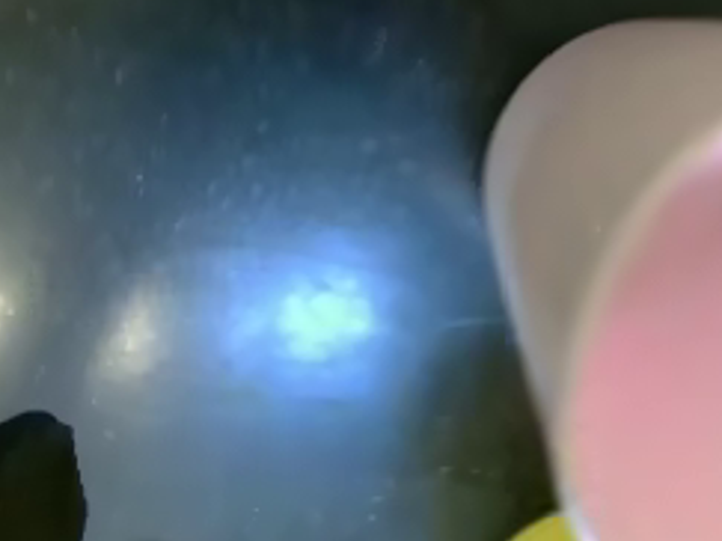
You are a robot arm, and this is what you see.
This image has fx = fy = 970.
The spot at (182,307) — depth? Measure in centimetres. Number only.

18.0

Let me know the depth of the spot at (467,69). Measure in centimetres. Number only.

17.1

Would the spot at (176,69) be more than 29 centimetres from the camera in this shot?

Nope

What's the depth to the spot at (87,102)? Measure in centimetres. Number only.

16.5

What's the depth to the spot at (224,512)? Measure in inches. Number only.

7.7

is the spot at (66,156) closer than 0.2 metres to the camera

Yep

